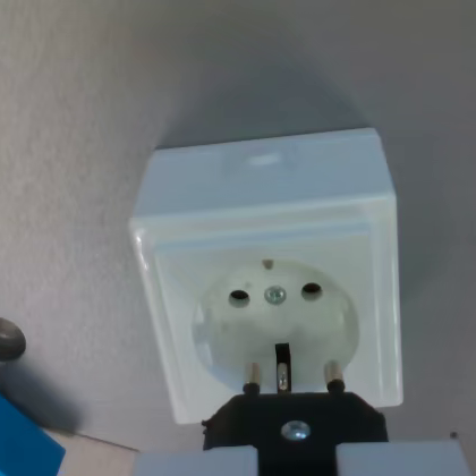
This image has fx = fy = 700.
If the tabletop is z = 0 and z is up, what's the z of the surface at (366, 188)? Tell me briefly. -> The surface at (366, 188) is 3.9 centimeters above the tabletop.
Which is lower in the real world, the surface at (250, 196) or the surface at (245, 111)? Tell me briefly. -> The one that's lower is the surface at (245, 111).
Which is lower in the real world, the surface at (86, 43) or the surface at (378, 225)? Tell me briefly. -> Of the surface at (86, 43) and the surface at (378, 225), the surface at (86, 43) is lower.
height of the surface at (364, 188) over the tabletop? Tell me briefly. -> The surface at (364, 188) is 3.9 centimeters above the tabletop.
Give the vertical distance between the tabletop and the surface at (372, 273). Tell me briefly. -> The surface at (372, 273) is 4.8 centimeters above the tabletop.
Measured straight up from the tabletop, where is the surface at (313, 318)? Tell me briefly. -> Measured up from the tabletop, the surface at (313, 318) is at 3.4 centimeters.
